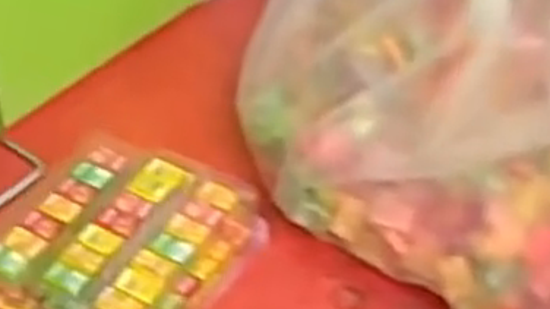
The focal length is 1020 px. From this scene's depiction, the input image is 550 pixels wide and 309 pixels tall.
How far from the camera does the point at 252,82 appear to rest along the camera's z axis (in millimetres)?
726

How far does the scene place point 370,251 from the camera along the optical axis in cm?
63.7

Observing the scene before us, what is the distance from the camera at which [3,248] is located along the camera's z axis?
1.995 feet

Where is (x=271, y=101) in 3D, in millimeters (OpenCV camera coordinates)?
(-3, -36, 691)

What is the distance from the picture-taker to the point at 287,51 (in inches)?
28.54

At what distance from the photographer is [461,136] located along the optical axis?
0.599 metres

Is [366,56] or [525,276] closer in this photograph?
[525,276]

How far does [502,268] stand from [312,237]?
12.2 centimetres

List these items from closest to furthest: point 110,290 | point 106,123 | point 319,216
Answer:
point 110,290
point 319,216
point 106,123

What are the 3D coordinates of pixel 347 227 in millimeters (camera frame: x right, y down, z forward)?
(45, 46, 643)

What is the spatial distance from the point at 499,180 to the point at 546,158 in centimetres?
3.3

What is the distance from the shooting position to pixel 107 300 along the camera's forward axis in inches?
22.93

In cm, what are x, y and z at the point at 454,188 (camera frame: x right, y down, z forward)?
(10.4, 2.0, 60.5)

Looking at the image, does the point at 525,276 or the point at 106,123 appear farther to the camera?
the point at 106,123

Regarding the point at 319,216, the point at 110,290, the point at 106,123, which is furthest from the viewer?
the point at 106,123

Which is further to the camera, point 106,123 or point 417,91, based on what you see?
point 106,123

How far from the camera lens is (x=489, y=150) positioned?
592mm

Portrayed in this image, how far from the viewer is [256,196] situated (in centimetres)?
66.4

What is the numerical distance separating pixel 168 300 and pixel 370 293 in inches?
4.93

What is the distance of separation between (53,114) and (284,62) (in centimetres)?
17.3

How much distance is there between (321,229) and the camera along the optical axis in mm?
649

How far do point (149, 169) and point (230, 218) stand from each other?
6.3 centimetres

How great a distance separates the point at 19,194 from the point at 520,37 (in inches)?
13.28
